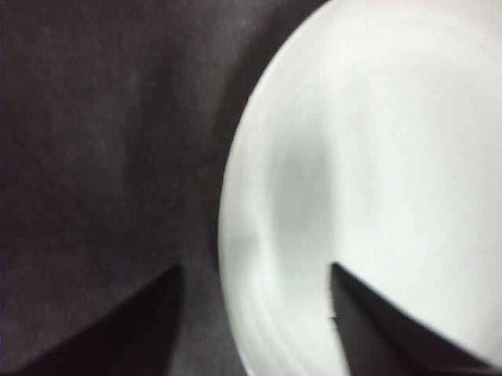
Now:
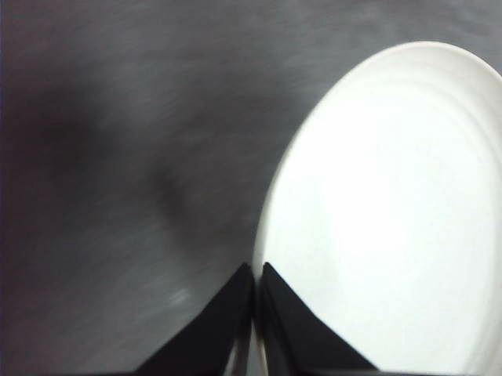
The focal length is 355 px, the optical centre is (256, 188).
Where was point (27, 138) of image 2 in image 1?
out of view
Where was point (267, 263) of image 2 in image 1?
on the gripper
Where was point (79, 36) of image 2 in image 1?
out of view
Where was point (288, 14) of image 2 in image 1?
out of view
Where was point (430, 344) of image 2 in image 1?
out of view
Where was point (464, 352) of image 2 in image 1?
out of view
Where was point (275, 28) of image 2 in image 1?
out of view
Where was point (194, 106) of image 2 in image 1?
out of view
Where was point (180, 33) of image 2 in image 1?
out of view
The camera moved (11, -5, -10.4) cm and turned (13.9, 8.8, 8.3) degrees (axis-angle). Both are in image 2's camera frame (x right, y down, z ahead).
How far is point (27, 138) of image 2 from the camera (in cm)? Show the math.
Same point in image 1: out of view, so can't triangulate
Depth ≈ 26.4 cm
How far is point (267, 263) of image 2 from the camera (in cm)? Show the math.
Same point in image 1: it moves with the camera, so can't triangulate
Depth ≈ 11.8 cm
